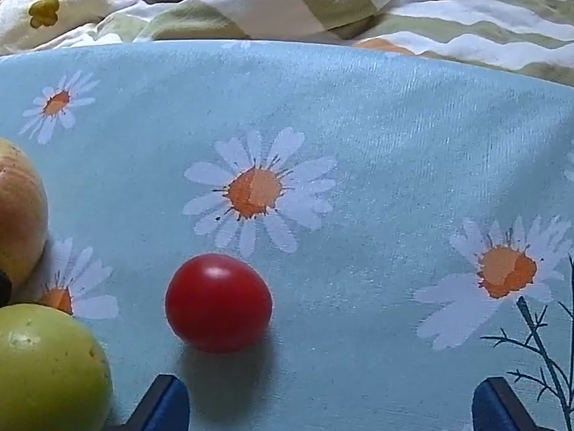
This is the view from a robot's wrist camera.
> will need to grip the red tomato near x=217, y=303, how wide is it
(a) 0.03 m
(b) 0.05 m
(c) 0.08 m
(a)
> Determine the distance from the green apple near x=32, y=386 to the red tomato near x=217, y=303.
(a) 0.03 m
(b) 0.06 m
(b)
